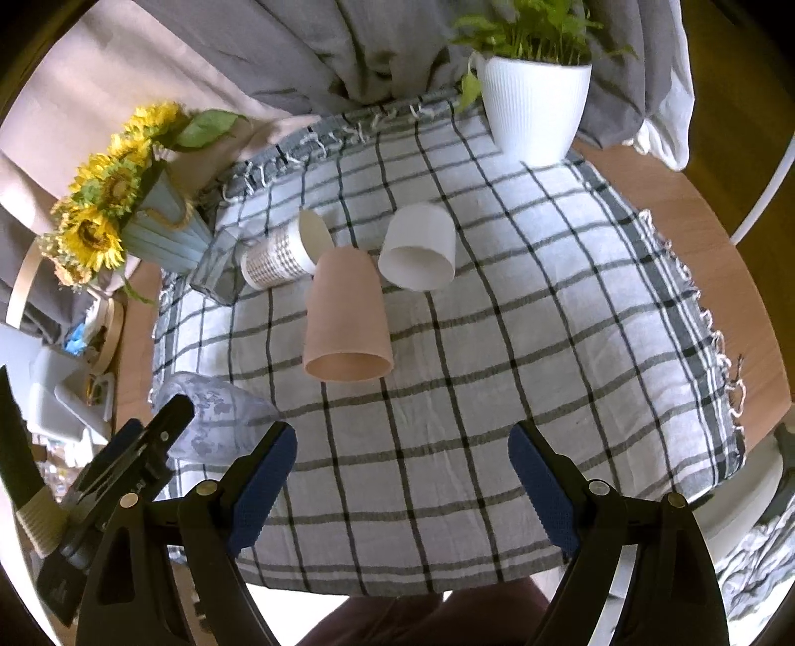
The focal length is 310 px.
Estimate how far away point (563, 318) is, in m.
0.251
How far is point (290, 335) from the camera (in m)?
0.311
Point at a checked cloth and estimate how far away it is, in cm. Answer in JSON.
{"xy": [570, 319], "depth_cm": 24.9}
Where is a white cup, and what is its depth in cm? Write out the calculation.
Location: (418, 252)
Opposite edges: (382, 246), (455, 247)
Apparent size = sqrt((455 - 382)^2 + (247 - 246)^2) = 73 px
True size: about 6.2 cm
Depth = focal length * true size / apparent size = 310 * 6.2 / 73 = 26.3 cm
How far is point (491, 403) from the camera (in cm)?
24.3
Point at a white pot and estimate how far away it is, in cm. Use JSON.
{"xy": [534, 102], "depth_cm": 22.8}
